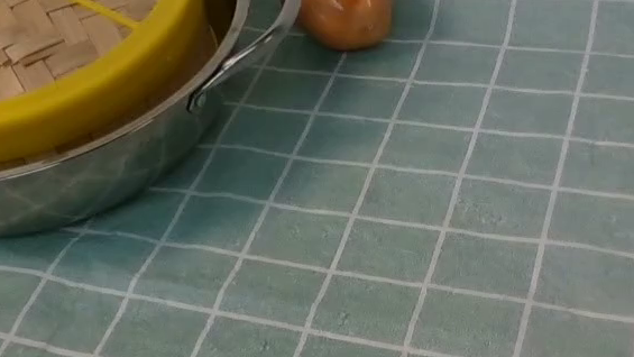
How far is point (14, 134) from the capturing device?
488mm

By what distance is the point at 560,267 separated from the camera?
1.565 ft

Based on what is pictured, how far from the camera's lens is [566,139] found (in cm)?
54.2

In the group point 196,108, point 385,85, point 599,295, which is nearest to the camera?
point 599,295

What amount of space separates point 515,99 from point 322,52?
13.1cm

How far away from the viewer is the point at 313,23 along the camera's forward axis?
62.6 centimetres

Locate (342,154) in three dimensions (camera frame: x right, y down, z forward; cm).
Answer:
(1.4, -1.3, 56.4)

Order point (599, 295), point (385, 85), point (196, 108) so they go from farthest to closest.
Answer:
point (385, 85)
point (196, 108)
point (599, 295)

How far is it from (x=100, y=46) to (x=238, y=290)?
14.4 cm

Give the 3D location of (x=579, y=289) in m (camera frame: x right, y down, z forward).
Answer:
(0.117, 0.050, 0.466)

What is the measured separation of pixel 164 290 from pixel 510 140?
199mm

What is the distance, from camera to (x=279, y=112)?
0.602 m

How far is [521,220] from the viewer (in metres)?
0.504

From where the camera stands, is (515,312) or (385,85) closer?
(515,312)

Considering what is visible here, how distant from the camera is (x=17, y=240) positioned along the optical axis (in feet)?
1.787

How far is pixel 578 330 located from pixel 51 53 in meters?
0.286

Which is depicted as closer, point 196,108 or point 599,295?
point 599,295

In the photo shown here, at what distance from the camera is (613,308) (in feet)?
1.493

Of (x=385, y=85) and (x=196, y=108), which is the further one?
(x=385, y=85)

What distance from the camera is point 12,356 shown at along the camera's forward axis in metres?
0.483

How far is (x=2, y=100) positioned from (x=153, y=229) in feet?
0.343

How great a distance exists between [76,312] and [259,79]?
7.91 inches

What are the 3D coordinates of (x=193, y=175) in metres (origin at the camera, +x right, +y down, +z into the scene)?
(-0.069, -0.002, 0.568)
